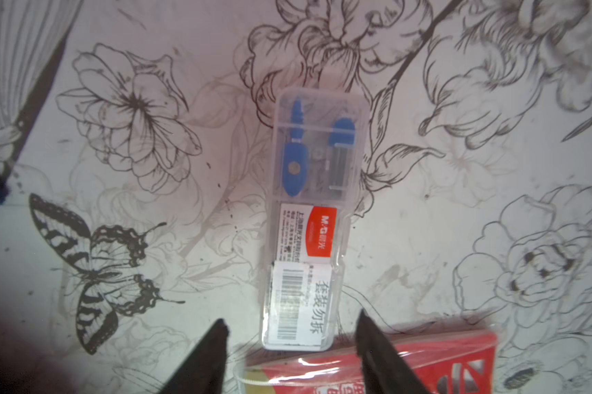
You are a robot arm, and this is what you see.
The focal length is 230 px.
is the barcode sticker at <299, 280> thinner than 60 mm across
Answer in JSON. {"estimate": true}
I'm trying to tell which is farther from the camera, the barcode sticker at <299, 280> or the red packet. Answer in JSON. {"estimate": "red packet"}
